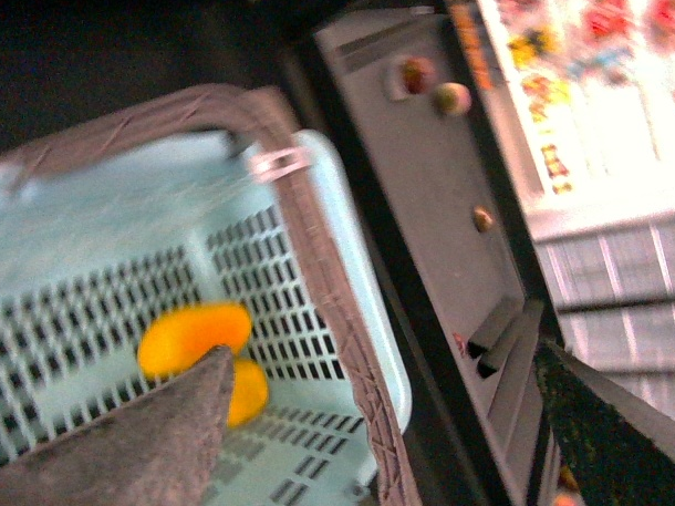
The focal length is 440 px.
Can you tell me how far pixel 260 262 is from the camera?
0.45 m

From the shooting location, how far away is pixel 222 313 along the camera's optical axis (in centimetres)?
44.4

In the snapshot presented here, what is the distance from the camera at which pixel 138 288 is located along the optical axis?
1.393 ft

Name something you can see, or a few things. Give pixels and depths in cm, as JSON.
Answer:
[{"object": "mango", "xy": [194, 337], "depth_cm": 41.0}]

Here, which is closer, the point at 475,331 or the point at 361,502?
the point at 361,502

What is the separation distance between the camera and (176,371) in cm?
40.0

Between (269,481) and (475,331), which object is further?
(475,331)

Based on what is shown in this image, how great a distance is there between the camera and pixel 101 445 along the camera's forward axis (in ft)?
0.20

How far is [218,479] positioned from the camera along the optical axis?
386mm

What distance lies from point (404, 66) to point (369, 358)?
0.97 m

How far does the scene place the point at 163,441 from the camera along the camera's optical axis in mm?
66

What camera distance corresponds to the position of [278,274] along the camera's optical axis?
1.457ft

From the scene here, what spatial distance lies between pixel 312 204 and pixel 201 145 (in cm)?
9.3

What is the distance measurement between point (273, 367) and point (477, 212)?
0.93 metres

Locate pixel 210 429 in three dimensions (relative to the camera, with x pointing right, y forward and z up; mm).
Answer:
(-24, 84, -34)

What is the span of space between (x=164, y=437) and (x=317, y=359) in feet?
1.29

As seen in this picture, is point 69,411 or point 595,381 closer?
point 595,381

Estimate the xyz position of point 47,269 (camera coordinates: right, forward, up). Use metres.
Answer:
(-0.241, 0.362, -0.014)
